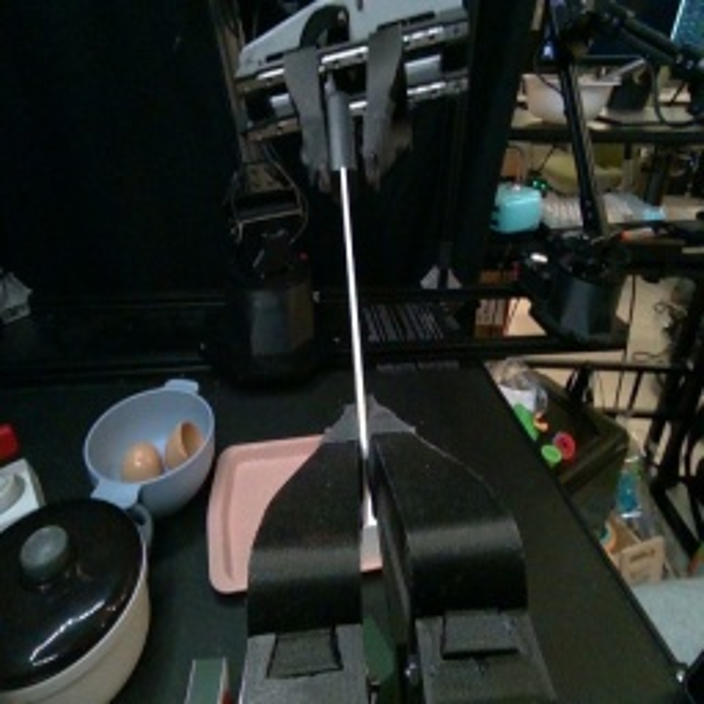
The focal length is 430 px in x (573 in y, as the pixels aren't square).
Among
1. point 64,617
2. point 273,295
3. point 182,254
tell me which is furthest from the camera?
point 182,254

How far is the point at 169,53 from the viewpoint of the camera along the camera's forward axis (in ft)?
2.160

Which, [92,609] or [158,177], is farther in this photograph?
[158,177]

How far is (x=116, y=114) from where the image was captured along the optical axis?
2.218ft

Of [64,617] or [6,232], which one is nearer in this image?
[64,617]

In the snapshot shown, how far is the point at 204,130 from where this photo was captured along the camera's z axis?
0.703m

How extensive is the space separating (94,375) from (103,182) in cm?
27.3

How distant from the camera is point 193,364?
0.608 metres

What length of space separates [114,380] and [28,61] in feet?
1.280

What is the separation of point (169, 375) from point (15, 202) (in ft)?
1.242

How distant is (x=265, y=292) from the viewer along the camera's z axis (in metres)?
0.573

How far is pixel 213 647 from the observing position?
33.5 cm

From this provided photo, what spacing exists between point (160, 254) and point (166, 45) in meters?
0.256

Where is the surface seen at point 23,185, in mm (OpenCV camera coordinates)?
(-536, -207, 693)

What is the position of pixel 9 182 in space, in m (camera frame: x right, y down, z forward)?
(-0.556, -0.209, 0.690)

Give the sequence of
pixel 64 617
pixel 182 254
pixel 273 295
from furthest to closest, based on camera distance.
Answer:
pixel 182 254, pixel 273 295, pixel 64 617

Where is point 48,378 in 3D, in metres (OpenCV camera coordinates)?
(-0.411, 0.023, 0.575)

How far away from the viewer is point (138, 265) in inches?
30.32

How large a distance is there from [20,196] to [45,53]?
177 millimetres

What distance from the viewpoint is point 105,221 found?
28.83 inches

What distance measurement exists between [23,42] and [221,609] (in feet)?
2.239

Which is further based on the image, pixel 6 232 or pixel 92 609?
pixel 6 232

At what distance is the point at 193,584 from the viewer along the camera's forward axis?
0.372 meters
